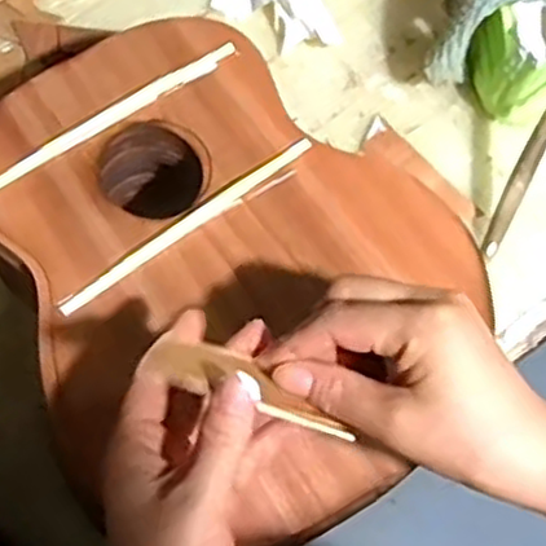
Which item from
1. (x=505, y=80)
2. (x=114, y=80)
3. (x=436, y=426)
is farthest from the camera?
(x=505, y=80)

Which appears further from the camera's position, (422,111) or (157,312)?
(422,111)

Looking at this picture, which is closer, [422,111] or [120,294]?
[120,294]

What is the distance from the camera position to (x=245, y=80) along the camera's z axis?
1.753ft

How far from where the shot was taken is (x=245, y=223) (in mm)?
500

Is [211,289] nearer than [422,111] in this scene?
Yes

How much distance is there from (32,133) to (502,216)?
32.0cm

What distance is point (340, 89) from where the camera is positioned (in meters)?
0.664

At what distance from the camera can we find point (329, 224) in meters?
0.504

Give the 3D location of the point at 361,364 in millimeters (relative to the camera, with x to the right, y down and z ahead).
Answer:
(40, 41, 398)

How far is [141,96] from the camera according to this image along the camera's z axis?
528 millimetres

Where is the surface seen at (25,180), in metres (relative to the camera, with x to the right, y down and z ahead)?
(-0.143, -0.053, 0.499)

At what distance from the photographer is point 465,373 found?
36.6 cm

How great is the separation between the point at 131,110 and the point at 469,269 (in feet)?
0.714

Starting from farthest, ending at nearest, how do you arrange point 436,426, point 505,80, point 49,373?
point 505,80
point 49,373
point 436,426

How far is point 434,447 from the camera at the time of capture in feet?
1.198

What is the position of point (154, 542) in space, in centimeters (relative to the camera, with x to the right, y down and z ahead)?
(-4.8, 11.0, 34.7)

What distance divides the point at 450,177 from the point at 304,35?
15.4 centimetres

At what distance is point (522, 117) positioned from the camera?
0.650m

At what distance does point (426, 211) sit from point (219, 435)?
0.212 meters

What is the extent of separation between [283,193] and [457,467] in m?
0.204

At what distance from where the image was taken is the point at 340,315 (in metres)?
0.381

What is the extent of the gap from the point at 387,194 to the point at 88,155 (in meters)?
0.175
